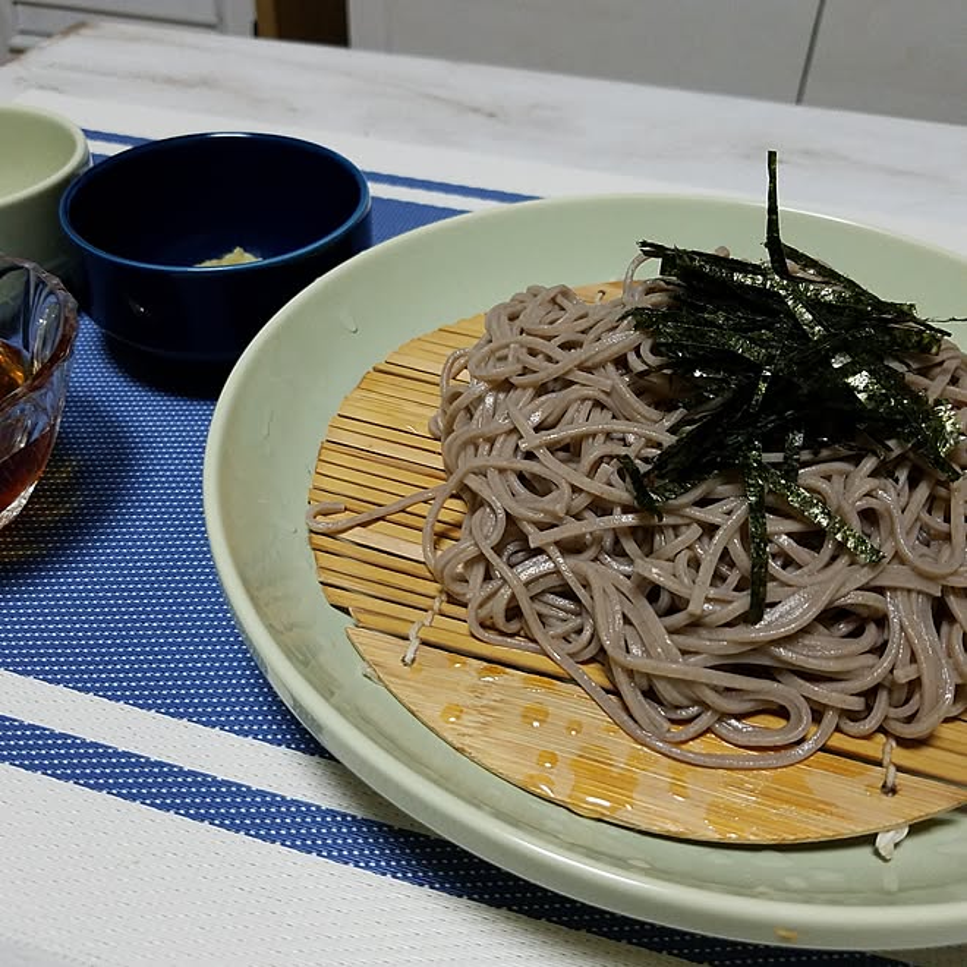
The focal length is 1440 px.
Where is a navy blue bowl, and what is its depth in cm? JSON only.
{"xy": [204, 223], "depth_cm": 46.8}
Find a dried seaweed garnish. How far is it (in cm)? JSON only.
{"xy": [783, 380], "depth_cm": 33.7}
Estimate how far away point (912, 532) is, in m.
0.34
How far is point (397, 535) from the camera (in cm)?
36.2
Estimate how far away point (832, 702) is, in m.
0.32
